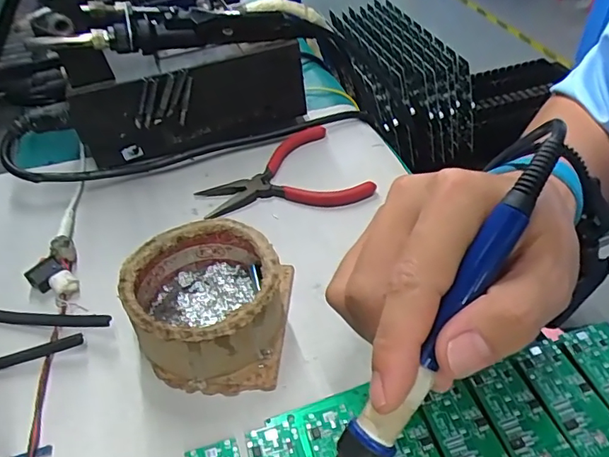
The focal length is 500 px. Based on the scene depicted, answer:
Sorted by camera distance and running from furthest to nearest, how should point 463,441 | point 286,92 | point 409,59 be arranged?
point 409,59
point 286,92
point 463,441

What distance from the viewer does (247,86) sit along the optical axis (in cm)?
39.5

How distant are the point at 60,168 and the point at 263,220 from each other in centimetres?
18.5

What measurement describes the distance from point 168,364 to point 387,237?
0.144m

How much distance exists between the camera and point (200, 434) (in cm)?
25.1

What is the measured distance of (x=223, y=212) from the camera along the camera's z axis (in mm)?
364

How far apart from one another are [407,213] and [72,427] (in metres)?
0.200

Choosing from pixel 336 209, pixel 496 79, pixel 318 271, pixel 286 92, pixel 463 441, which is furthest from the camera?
pixel 496 79

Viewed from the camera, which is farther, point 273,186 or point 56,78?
point 56,78

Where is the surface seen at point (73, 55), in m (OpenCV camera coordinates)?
(-0.158, -0.118, 0.343)

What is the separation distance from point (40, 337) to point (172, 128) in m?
0.179

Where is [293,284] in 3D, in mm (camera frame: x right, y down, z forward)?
(-7, 35, 316)

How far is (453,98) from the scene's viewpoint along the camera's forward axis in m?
0.652

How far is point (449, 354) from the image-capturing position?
0.563 ft

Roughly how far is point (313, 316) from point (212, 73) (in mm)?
201

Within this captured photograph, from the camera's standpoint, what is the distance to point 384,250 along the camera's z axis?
203 millimetres

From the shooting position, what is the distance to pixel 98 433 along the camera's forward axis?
0.254 m

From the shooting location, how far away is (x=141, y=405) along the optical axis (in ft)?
0.864

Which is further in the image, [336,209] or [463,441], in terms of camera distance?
[336,209]

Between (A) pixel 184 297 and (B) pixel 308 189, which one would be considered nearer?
(A) pixel 184 297

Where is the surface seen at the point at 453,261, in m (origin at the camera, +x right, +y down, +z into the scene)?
(0.055, 0.012, 0.184)

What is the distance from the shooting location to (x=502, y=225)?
0.186 m

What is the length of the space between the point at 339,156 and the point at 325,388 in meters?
0.205
